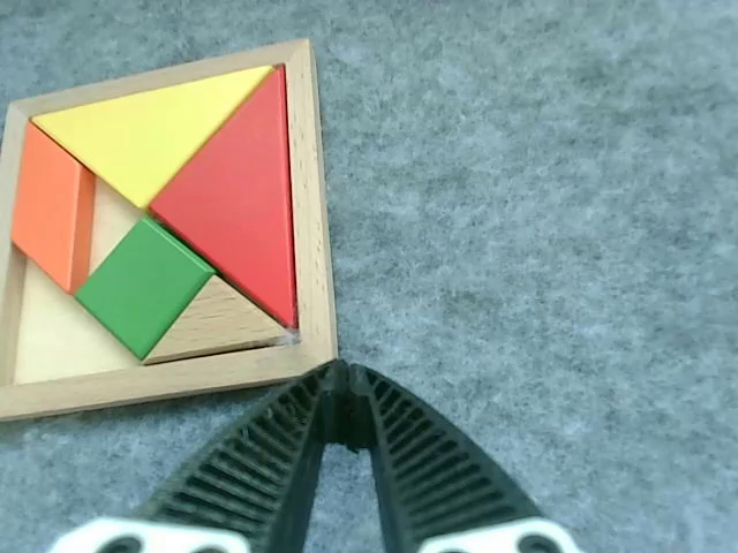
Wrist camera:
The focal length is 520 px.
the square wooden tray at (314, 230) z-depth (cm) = 16
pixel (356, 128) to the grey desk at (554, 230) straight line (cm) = 7
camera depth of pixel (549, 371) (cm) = 14
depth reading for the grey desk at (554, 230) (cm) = 15
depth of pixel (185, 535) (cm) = 7
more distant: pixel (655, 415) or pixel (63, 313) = pixel (63, 313)
